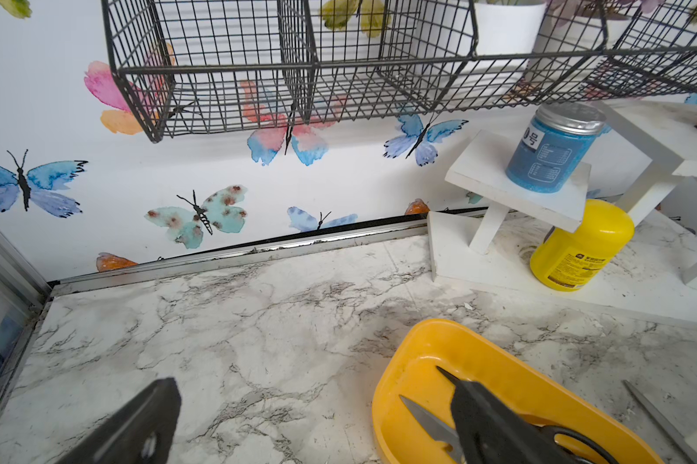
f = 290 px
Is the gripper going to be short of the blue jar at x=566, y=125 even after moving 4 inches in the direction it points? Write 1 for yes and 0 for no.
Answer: 1
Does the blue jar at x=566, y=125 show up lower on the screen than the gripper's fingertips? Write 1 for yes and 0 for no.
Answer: 0
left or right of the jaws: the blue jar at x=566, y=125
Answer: right
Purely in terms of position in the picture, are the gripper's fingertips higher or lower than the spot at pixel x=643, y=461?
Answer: higher
